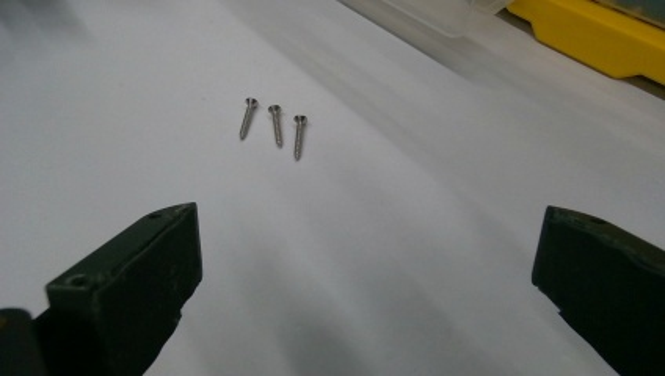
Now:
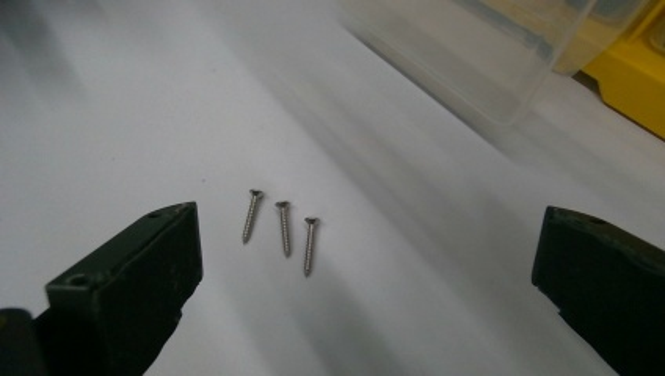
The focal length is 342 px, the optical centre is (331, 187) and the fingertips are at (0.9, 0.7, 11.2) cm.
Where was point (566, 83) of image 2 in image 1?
[503, 25]
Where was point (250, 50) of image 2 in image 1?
[243, 7]
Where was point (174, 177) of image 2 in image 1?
[177, 97]
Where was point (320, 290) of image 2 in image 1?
[309, 171]
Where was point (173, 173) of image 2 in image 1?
[176, 94]
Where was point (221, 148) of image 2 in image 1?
[219, 73]
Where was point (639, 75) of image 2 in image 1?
[558, 10]
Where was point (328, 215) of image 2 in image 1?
[314, 117]
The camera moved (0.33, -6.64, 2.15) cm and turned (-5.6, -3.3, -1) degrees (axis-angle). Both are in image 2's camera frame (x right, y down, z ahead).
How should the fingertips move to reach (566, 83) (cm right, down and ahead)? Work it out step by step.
Same point in image 1: (503, 25)
Lens distortion: small
Corrected for the turn = (503, 25) rotated by (5.6, 3.3, 1) degrees = (542, -21)
Parallax in y = -21 - 83 = -104 px
Pixels from centre = -21 - 187 = -208 px
Depth = (focal length * move down - pixels from centre * move ahead) / parallax = (342 * (-6.64) - (-208) * 2.15) / (-104) = (-2270.88 - (-447.2)) / (-104) = -1823.68 / (-104) = 17.5 cm
Right of the camera: about 12.2 cm
Down from the camera: about -5.4 cm
Offset = (right, down, depth) - fingertips = (12.2, -5.4, 17.5) - (0.9, 0.7, 11.2) = (11.3, -6.1, 6.3) cm
Between the fingers? no
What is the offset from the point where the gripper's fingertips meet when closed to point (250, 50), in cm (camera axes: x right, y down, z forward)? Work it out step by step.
Same point in image 1: (243, 7)
Lens distortion: small
Corrected for the turn = (243, 7) rotated by (5.6, 3.3, 1) degrees = (263, -37)
Parallax in y = -37 - 50 = -87 px
Pixels from centre = -37 - 187 = -224 px
Depth = (focal length * move down - pixels from centre * move ahead) / parallax = (342 * (-6.64) - (-224) * 2.15) / (-87) = (-2270.88 - (-481.6)) / (-87) = -1789.28 / (-87) = 20.6 cm
Right of the camera = (x - centre x) * depth / focal length = (250 - 331) * 20.6 / 342 = -4.9 cm
Down from the camera = (y - centre y) * depth / focal length = (50 - 187) * 20.6 / 342 = -8.3 cm
Offset = (right, down, depth) - fingertips = (-4.9, -8.3, 20.6) - (0.9, 0.7, 11.2) = (-5.8, -9.0, 9.4) cm
Between the fingers? no
